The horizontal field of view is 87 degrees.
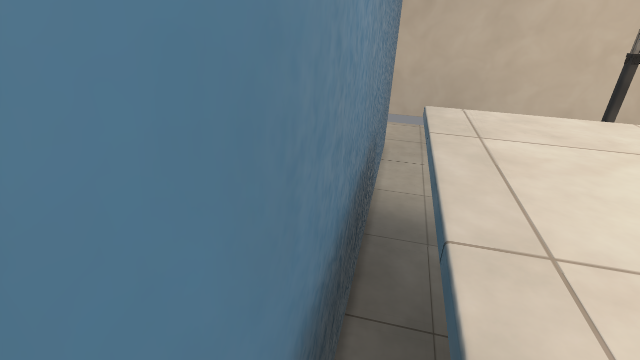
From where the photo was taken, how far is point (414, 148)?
3.262 metres

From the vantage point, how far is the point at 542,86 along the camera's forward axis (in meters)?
3.917

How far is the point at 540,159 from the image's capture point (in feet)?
2.850

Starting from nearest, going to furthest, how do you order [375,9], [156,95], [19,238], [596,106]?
[19,238] → [156,95] → [375,9] → [596,106]

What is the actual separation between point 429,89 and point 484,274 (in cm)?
414.1

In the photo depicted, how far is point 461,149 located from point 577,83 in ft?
13.080

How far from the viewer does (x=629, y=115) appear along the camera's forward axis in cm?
382.5

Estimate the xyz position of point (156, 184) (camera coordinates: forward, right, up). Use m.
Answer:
(0.157, -0.076, -0.002)

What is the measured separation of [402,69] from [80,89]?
4452 mm

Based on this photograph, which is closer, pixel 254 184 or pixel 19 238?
pixel 19 238

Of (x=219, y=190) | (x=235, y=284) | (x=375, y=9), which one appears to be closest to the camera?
(x=219, y=190)

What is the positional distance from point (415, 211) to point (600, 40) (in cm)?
327.4

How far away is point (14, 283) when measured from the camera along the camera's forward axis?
10.1 cm

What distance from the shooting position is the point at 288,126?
33.4 cm

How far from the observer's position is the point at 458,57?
4.004m

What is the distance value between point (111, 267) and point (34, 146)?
0.191 ft

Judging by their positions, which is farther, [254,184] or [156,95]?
[254,184]

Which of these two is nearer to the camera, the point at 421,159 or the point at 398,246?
the point at 398,246

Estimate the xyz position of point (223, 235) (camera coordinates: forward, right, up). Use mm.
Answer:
(230, -66, -38)

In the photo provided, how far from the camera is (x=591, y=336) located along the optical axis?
1.211ft

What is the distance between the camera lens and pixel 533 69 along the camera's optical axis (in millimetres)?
3870

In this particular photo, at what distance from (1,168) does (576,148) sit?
1.198 m

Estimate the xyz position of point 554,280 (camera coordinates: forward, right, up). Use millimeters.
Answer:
(450, 313, -134)
